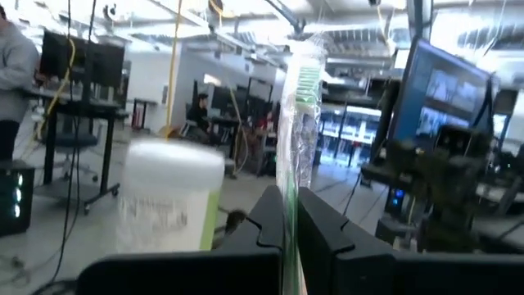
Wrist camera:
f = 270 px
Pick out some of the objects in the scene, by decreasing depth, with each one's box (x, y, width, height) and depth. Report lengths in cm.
1. black standing desk: [132, 98, 26, 33], 511.3 cm
2. black standing desk: [208, 116, 31, 45], 478.2 cm
3. computer monitor: [210, 86, 21, 25], 470.0 cm
4. office chair: [38, 115, 64, 67], 246.0 cm
5. black standing desk: [25, 90, 103, 125], 219.4 cm
6. computer monitor: [39, 31, 85, 57], 216.4 cm
7. computer monitor: [391, 39, 100, 108], 107.4 cm
8. white plastic container: [116, 138, 108, 115], 25.3 cm

